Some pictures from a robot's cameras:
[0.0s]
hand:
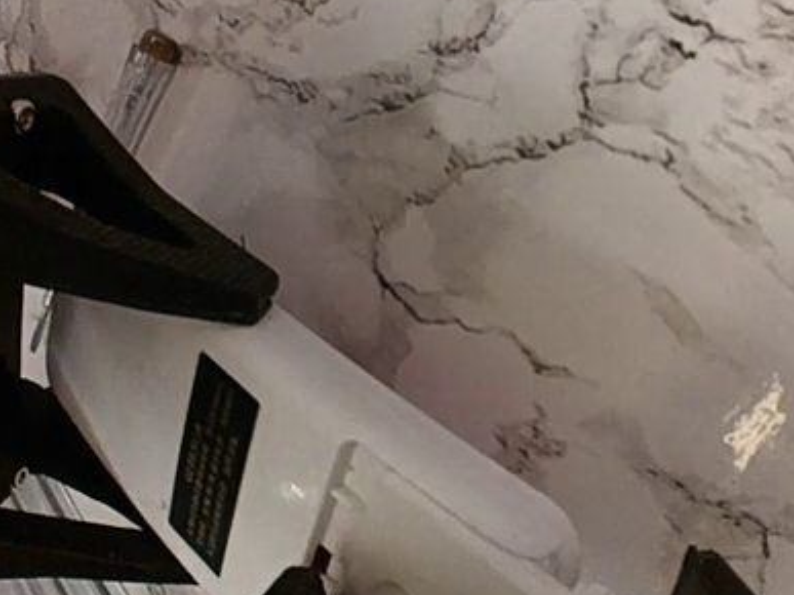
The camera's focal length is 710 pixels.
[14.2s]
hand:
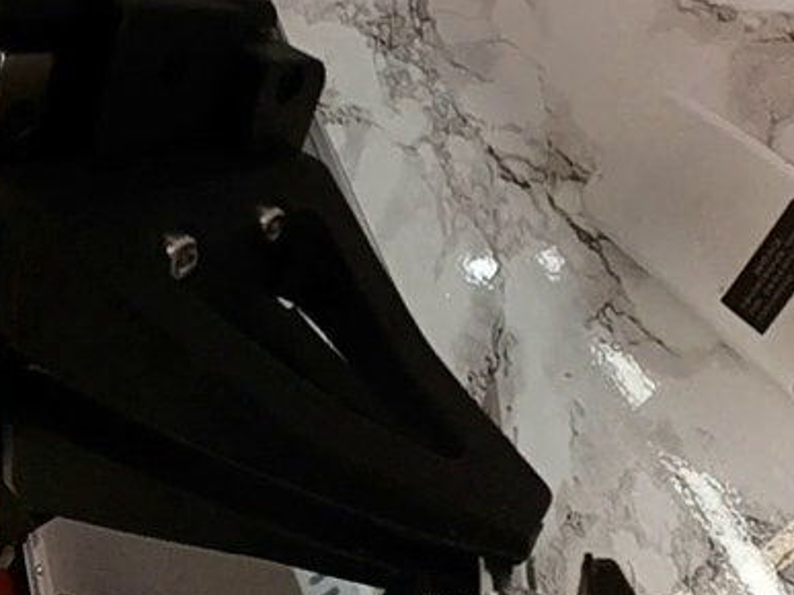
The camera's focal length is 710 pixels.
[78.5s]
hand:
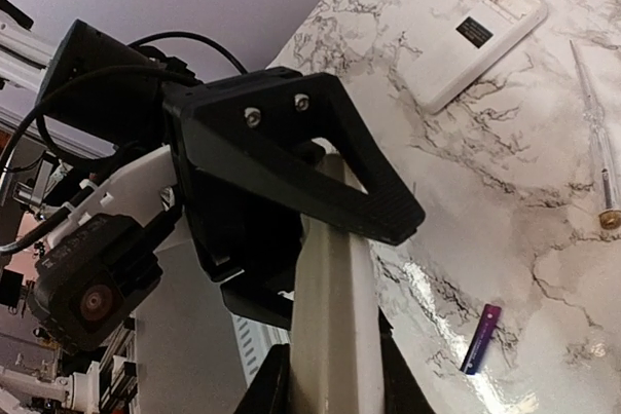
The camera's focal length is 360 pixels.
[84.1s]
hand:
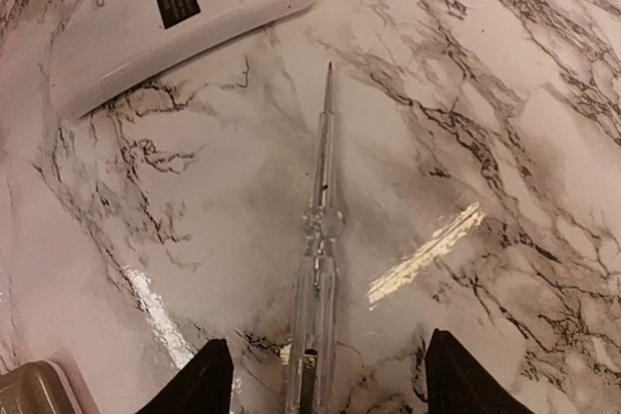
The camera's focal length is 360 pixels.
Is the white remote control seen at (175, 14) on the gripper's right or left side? left
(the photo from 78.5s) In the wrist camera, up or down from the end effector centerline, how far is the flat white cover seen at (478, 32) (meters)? up by 0.080
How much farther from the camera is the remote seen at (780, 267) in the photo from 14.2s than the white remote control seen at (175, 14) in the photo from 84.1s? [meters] 0.056
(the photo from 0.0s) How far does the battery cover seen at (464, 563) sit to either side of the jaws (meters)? left by 0.005
